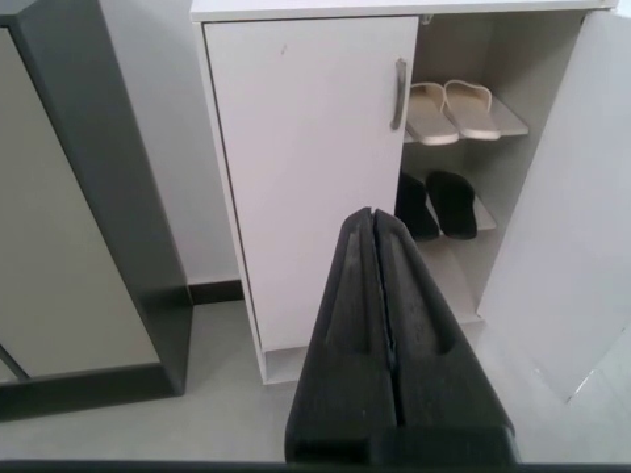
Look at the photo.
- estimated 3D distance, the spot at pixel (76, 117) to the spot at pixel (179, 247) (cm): 49
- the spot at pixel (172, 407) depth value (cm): 93
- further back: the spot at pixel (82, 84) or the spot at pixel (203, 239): spot at pixel (203, 239)
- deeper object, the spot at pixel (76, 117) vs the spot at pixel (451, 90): spot at pixel (451, 90)
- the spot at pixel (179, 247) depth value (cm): 102
